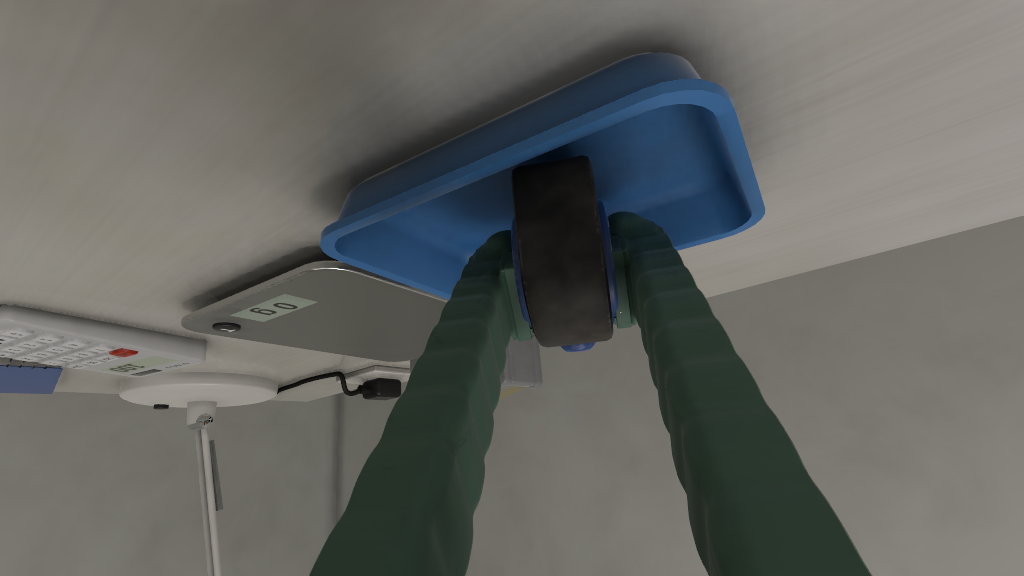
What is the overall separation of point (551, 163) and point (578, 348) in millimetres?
81

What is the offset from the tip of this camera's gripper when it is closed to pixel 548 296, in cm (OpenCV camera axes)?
(-1.2, 1.2, -4.2)

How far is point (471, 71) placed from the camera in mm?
175

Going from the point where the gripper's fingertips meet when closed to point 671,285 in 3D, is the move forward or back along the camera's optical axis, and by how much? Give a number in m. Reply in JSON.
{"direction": "back", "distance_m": 0.073}

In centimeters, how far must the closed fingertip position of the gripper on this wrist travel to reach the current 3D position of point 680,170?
7.4

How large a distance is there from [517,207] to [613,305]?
2.08 inches

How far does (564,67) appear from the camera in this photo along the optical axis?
0.580ft

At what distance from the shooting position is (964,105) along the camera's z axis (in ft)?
0.713

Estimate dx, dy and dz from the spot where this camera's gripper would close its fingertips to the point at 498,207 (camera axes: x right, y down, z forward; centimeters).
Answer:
(-3.2, -3.3, 3.2)

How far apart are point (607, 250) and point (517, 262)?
0.113 feet

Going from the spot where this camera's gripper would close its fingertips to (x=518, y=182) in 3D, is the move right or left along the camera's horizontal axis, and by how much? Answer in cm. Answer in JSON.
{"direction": "left", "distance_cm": 2.3}

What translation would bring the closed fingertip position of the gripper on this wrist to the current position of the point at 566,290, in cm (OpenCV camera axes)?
(-0.5, 1.0, -4.3)

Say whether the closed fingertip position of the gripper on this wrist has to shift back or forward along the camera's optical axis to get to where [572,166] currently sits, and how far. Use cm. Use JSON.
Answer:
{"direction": "back", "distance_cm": 3.7}

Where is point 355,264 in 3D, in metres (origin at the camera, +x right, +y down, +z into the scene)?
(-0.076, -0.011, 0.248)

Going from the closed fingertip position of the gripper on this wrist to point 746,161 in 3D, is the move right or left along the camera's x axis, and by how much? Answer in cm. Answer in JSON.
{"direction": "right", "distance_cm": 6.1}

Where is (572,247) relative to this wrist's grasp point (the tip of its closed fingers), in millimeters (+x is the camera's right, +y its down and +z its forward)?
(-3, -6, -45)

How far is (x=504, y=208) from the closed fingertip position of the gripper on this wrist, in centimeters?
5.5

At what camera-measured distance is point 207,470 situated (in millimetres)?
614

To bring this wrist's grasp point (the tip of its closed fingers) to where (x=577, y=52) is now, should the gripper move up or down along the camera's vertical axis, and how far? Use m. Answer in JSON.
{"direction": "up", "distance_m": 0.070}

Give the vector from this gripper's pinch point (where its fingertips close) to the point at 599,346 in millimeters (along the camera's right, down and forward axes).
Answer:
(167, 138, 894)
